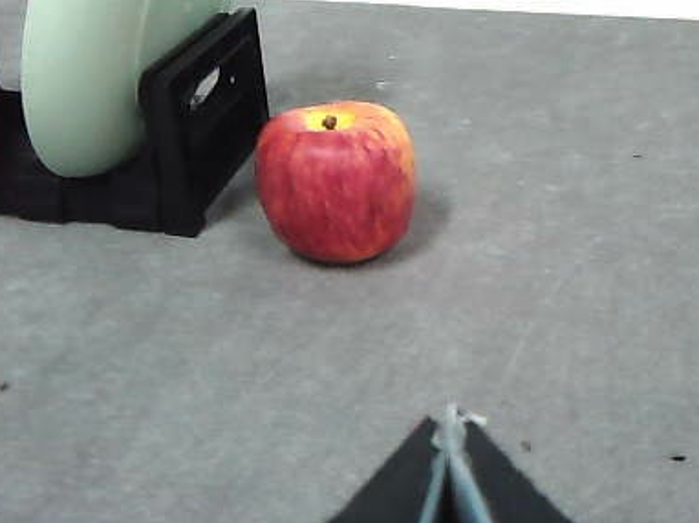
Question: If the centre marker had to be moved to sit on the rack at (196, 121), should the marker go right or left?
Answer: Left

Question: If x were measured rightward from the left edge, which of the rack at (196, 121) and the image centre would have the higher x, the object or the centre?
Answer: The centre

